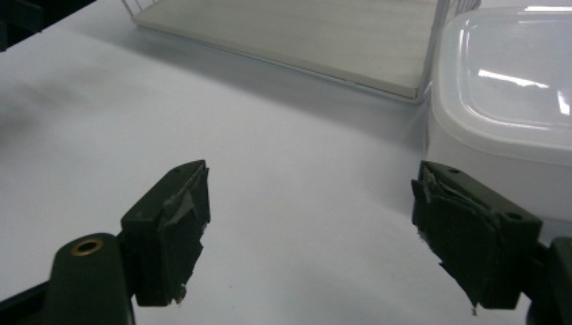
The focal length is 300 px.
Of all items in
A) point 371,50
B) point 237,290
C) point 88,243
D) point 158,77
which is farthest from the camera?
point 158,77

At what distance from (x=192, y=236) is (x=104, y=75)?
0.348m

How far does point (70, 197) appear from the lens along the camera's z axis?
0.241 m

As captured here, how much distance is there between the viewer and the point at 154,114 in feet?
0.941

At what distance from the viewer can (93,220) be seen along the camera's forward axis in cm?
22.3

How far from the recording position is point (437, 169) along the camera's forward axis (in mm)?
89

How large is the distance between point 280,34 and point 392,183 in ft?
0.653

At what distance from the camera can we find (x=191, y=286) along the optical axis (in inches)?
7.08

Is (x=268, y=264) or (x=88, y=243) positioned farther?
(x=268, y=264)

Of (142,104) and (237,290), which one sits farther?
(142,104)

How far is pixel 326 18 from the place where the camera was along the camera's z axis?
1.013ft

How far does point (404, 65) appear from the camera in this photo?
24.3 cm

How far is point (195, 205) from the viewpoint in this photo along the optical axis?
0.084m

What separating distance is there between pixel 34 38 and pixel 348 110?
497 millimetres

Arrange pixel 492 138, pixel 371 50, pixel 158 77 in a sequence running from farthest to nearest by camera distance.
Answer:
pixel 158 77, pixel 371 50, pixel 492 138

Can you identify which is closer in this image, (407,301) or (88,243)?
(88,243)

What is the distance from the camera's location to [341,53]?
26.8 cm

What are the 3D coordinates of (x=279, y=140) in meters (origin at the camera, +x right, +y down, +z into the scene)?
(-0.005, -0.018, 0.238)

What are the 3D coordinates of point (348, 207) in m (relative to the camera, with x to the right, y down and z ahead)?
(0.041, 0.030, 0.193)

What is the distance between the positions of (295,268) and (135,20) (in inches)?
15.93

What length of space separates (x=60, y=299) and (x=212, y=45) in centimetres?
33.0

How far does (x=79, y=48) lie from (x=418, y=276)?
482 millimetres

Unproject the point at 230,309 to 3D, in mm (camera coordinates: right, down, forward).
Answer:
(-32, 85, 169)
